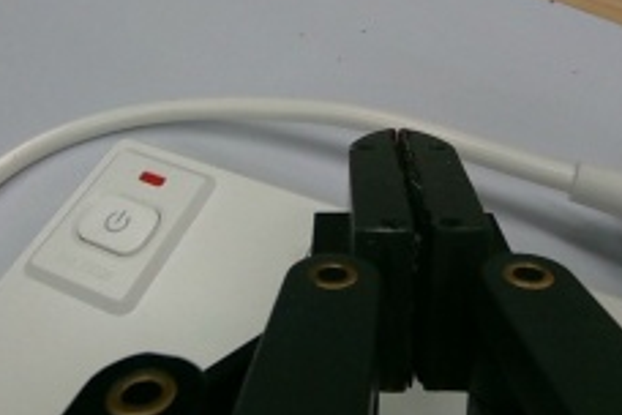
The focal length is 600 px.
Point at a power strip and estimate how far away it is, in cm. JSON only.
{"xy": [151, 268], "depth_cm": 12.8}
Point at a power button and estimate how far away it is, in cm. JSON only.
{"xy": [118, 222], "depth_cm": 13.5}
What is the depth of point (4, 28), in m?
0.229
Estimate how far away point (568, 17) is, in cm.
21.8
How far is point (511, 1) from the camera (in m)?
0.226
